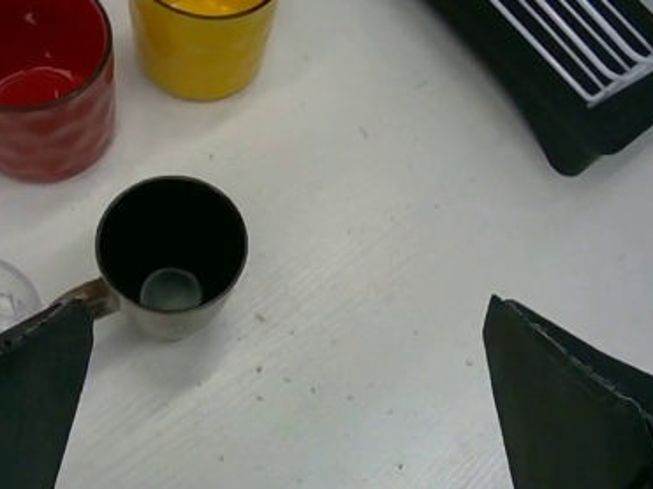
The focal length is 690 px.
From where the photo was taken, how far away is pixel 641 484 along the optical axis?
81 millimetres

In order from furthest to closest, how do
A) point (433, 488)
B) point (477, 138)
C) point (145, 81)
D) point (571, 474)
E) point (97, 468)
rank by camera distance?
1. point (477, 138)
2. point (145, 81)
3. point (433, 488)
4. point (97, 468)
5. point (571, 474)

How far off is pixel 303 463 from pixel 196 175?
0.584ft

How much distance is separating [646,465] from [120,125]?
1.270 feet

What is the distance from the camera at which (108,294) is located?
11.91 inches

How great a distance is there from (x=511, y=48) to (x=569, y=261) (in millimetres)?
143

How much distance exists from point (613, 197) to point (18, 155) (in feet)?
1.24

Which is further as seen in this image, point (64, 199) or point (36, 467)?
point (64, 199)

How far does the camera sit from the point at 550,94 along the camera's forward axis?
0.44 m

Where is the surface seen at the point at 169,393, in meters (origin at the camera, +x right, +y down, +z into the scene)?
(-0.083, 0.079, 0.363)

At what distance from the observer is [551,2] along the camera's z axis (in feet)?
1.49

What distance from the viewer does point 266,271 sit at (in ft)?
1.31

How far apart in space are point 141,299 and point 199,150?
0.336ft

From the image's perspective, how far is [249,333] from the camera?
0.38 m

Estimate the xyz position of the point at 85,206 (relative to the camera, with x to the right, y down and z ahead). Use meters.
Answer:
(-0.139, -0.022, 0.392)

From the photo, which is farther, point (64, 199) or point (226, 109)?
point (226, 109)

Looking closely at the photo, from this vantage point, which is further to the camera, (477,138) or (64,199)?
(477,138)

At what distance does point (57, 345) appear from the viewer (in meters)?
0.13

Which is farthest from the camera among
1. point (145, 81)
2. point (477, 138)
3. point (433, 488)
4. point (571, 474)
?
point (477, 138)

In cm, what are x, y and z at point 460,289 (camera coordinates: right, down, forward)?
(8.1, 2.7, 42.1)

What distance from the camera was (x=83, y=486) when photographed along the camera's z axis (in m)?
0.34

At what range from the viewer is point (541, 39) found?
44.0 centimetres

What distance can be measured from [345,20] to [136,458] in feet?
1.05
